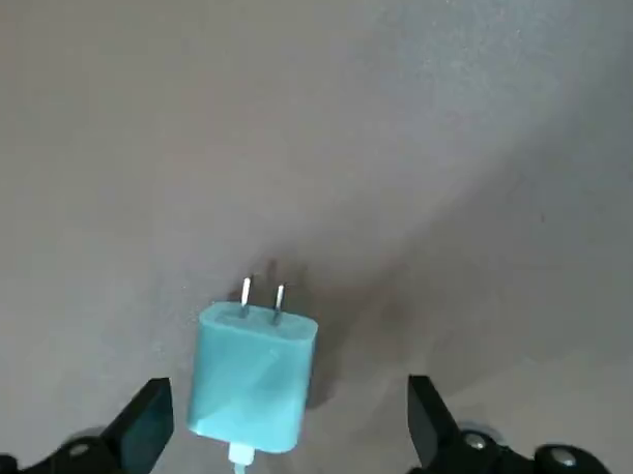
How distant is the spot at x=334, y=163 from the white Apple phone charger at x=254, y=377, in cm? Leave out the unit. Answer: 8.2
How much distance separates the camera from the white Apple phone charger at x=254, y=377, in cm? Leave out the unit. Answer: 13.7
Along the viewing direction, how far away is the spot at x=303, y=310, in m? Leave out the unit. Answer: 0.158
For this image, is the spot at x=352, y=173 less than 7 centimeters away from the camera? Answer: No
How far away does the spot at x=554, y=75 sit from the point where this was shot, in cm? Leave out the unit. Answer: 13.6
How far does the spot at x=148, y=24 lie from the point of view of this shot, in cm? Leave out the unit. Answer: 15.4
